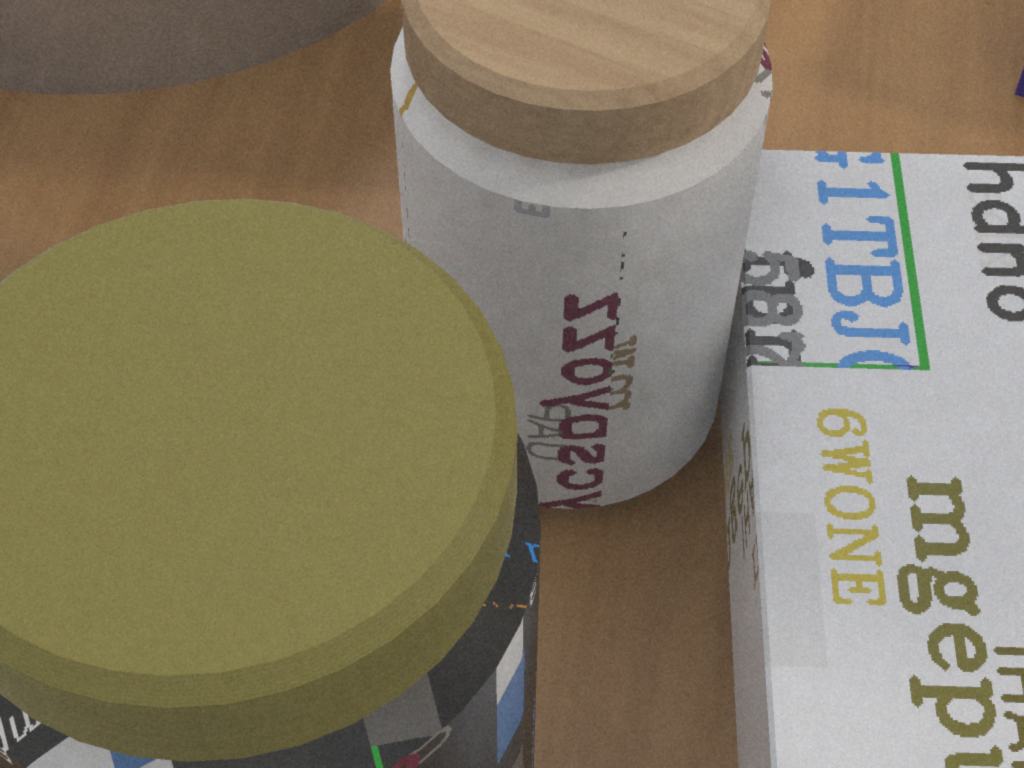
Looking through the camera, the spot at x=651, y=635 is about 0.310 metres away.
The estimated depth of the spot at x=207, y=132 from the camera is 0.388 metres.
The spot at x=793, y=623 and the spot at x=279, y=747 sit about 0.136 metres from each other.
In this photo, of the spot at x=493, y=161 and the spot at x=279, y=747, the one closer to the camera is the spot at x=279, y=747.
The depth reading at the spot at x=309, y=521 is 0.149 metres.
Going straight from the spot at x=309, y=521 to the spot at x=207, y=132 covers 0.256 metres.
